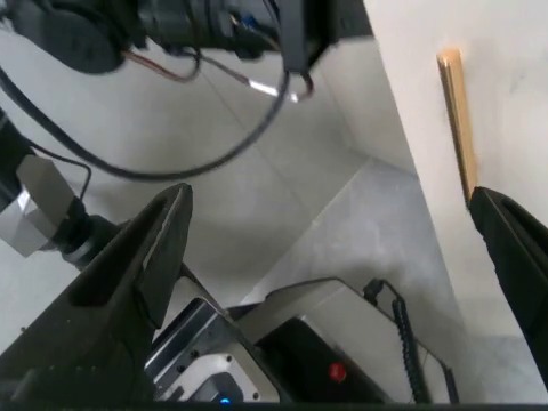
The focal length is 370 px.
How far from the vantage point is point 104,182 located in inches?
27.95

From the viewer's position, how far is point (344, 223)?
1.02 metres

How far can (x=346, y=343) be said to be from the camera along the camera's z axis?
0.64 m

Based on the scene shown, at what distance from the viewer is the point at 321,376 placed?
0.63 metres

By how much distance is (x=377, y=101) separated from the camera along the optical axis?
0.75 meters

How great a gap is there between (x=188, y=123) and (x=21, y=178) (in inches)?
13.21

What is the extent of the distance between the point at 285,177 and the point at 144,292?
84.4cm

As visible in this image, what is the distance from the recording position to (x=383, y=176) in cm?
102.4

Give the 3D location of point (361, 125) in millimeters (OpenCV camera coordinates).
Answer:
(212, -196, 884)

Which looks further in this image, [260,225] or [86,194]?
[260,225]

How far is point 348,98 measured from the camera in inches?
32.56

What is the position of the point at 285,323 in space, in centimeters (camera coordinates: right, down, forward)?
(2.4, 22.6, 71.0)

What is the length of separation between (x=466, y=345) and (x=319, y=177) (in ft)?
1.73

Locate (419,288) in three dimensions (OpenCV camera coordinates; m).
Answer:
(0.335, 0.190, 0.826)

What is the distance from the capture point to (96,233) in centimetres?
56.9

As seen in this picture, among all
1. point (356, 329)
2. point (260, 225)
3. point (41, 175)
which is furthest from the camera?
point (260, 225)

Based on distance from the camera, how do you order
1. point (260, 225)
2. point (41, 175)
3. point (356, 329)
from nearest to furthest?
point (41, 175), point (356, 329), point (260, 225)

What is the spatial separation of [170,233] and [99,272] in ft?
0.08

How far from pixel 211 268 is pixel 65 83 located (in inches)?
19.63

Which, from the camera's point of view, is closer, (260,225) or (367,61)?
(367,61)

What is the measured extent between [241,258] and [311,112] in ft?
1.33

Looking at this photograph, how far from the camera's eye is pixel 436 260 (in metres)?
0.84

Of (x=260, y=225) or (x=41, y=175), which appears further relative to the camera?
(x=260, y=225)
